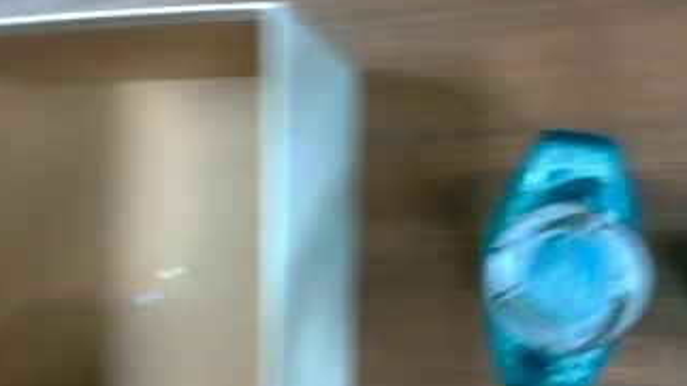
<question>Using depth, how far is the point at x=333, y=361 from the point at x=254, y=75?</question>
<answer>14.8 cm</answer>
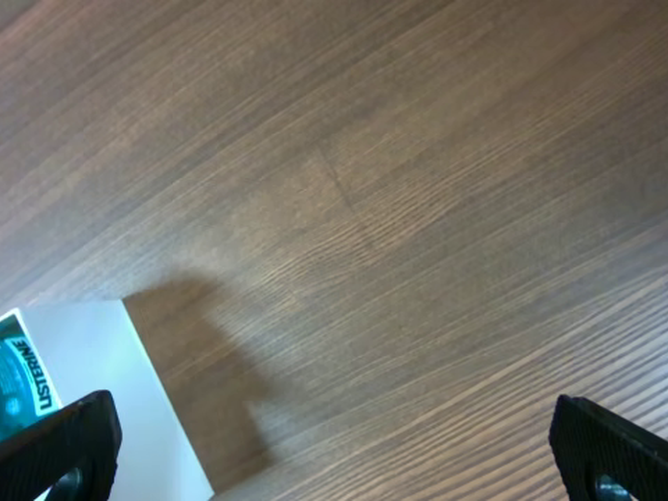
<question>Using depth, how far is the point at x=482, y=265 from the point at x=341, y=382?</question>
<answer>14.2 cm</answer>
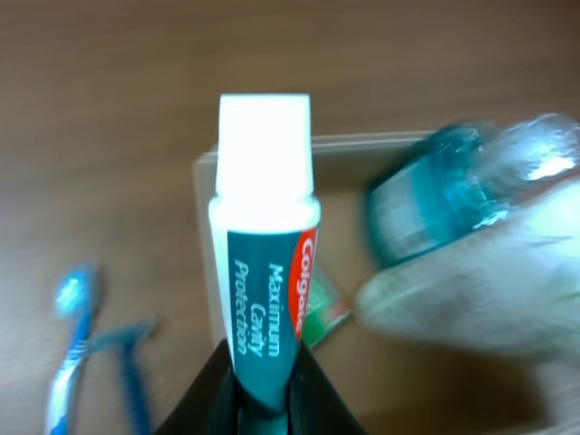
<question>Using depth, how far is the point at x=128, y=106 from the point at x=357, y=249?</question>
<answer>22.4 cm</answer>
